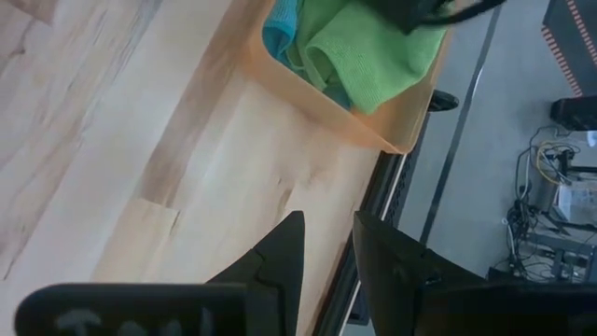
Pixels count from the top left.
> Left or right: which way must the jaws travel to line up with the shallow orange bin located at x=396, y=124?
right
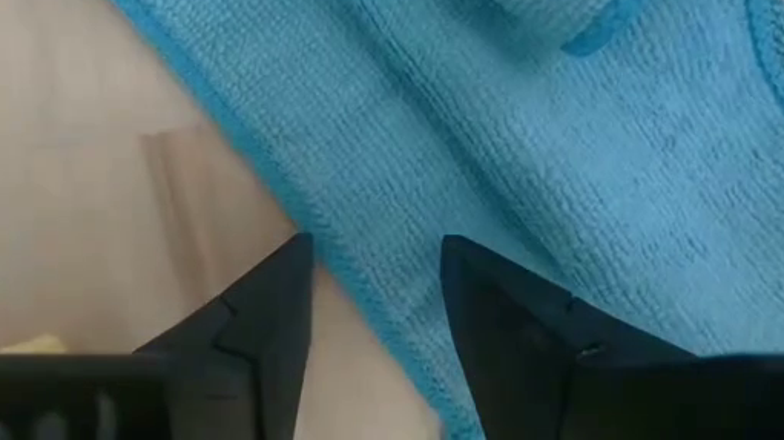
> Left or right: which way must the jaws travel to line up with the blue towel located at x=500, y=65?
right
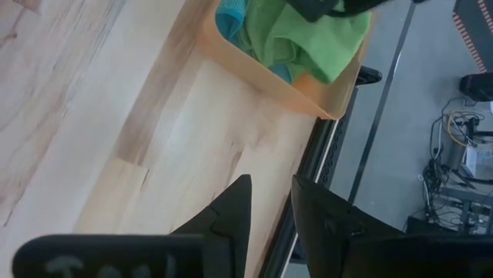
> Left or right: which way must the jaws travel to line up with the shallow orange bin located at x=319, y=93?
right
